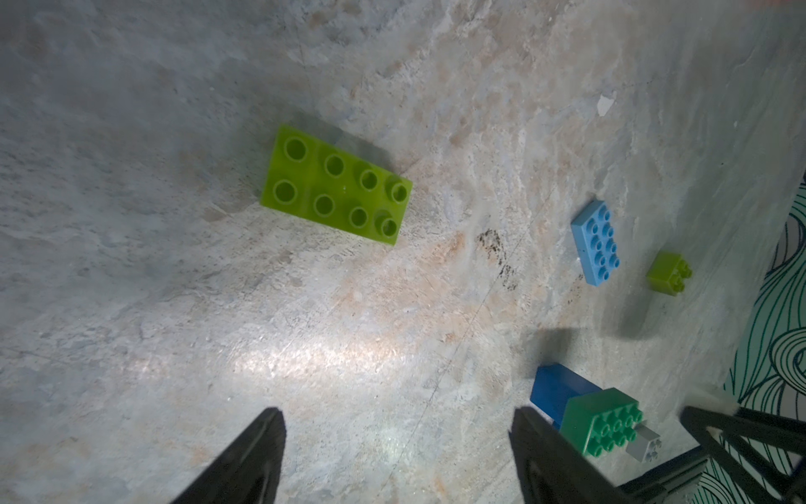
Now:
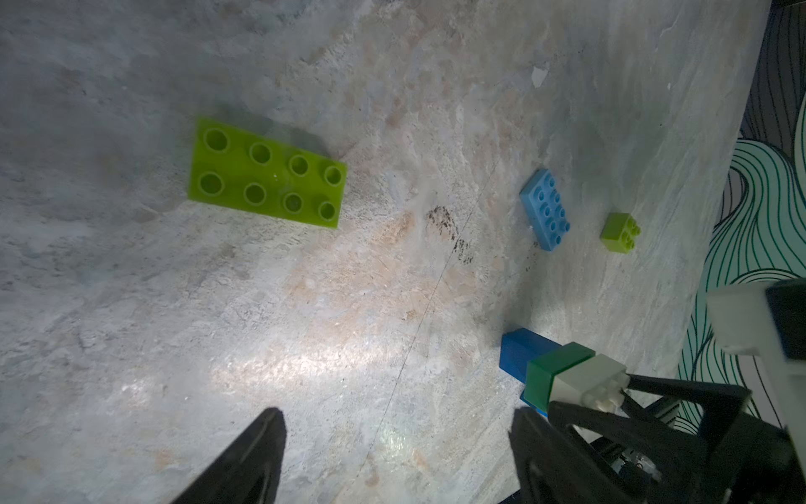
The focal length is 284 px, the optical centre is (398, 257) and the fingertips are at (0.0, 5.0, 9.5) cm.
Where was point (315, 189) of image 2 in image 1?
[380, 204]
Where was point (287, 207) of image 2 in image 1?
[352, 221]
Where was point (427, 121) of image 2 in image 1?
[489, 142]
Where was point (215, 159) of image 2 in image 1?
[292, 168]
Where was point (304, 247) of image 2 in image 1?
[356, 259]
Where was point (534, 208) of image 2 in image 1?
[585, 239]
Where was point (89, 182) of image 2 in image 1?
[168, 178]
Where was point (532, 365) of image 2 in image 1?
[571, 405]
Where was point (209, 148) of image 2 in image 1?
[288, 157]
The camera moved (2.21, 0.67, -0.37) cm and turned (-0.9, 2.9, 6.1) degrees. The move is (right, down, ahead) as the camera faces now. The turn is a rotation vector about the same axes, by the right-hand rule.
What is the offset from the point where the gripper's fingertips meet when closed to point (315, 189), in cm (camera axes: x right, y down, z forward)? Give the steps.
Same point in image 1: (380, 204)
Lens distortion: small
With the camera's turn undone = (380, 204) rotated by (0.9, -2.9, -6.1) degrees = (360, 202)
Parallax in x = 360 - 315 = 45 px
Pixels from centre = 360 - 398 = -38 px
Depth = (focal length × move right - pixels from centre × move ahead) / parallax = (284 × 2.21 - (-38) × (-0.37)) / 45 = (627.64 - 14.06) / 45 = 613.58 / 45 = 13.6 cm
Right of the camera ≈ -4.0 cm
Down from the camera ≈ -3.1 cm
Offset = (right, down, depth) - fingertips = (-4.0, -3.1, 13.6) - (0.0, 5.0, 9.5) = (-4.0, -8.1, 4.1) cm
Between the fingers? no
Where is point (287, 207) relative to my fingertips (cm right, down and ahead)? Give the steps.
Same point in image 1: (352, 221)
Lens distortion: small
With the camera's turn undone = (352, 221) rotated by (0.9, -2.9, -6.1) degrees = (333, 222)
Parallax in x = 333 - 287 = 46 px
Pixels from centre = 333 - 398 = -65 px
Depth = (focal length × move right - pixels from centre × move ahead) / parallax = (284 × 2.21 - (-65) × (-0.37)) / 46 = (627.64 - 24.05) / 46 = 603.59 / 46 = 13.1 cm
Right of the camera = (x - centre x) × depth / focal length = (287 - 398) × 13.1 / 284 = -5.1 cm
Down from the camera = (y - centre y) × depth / focal length = (207 - 257) × 13.1 / 284 = -2.3 cm
Offset = (right, down, depth) - fingertips = (-5.1, -2.3, 13.1) - (0.0, 5.0, 9.5) = (-5.1, -7.3, 3.6) cm
Between the fingers? no
